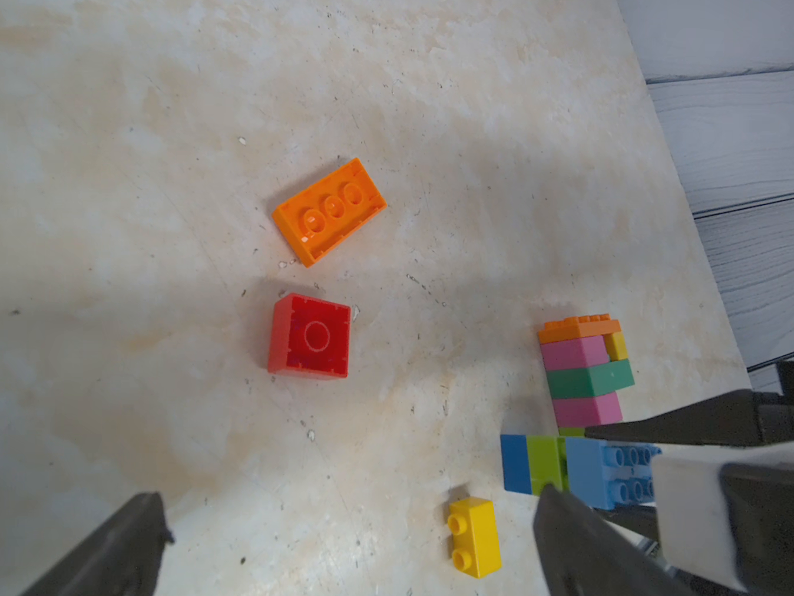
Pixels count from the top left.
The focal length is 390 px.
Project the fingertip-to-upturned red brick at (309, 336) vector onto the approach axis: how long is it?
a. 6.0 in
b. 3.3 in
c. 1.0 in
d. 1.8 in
b

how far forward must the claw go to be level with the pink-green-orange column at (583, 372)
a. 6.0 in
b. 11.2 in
a

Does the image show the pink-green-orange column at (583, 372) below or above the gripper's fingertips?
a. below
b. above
b

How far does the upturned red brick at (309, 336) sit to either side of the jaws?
left 0.6 in

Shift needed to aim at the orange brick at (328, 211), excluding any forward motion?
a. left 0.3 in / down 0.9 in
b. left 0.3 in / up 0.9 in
b

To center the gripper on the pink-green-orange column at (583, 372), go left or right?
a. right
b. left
a

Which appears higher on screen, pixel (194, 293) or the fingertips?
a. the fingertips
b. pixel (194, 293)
b

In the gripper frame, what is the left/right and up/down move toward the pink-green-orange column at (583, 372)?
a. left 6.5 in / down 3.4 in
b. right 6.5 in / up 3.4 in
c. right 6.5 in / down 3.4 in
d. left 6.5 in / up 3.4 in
c

